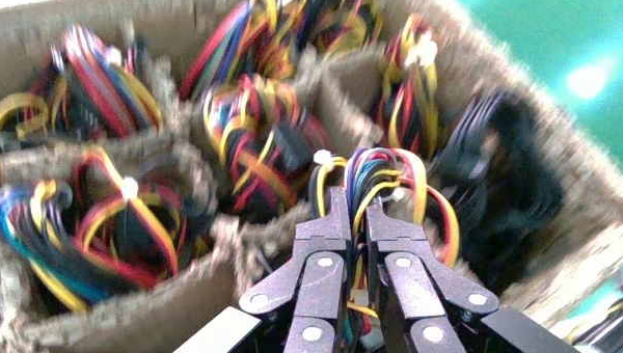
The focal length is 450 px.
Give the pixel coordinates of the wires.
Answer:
[394, 186]

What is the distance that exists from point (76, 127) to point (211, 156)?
0.230 feet

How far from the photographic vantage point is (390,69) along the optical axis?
0.293 metres

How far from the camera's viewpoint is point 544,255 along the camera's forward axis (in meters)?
0.289

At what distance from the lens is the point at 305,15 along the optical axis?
28.1 centimetres

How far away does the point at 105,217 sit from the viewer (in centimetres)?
19.6

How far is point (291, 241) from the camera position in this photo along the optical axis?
0.217 metres

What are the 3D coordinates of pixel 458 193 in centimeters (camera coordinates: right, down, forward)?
(7.2, 0.9, 22.0)

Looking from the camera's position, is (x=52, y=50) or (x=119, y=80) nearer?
(x=119, y=80)

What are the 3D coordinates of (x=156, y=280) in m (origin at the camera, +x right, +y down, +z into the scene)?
(-0.069, 0.047, 0.202)

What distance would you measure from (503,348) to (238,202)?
15.7cm

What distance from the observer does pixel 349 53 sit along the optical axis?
295mm

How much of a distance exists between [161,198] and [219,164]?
3.3cm

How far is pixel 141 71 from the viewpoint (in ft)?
0.802

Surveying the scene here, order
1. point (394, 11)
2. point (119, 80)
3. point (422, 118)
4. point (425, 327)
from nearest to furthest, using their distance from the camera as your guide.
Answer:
point (425, 327) → point (119, 80) → point (422, 118) → point (394, 11)

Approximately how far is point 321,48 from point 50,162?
0.561ft

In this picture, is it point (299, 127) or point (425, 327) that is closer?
point (425, 327)

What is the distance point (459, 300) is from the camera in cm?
9.6
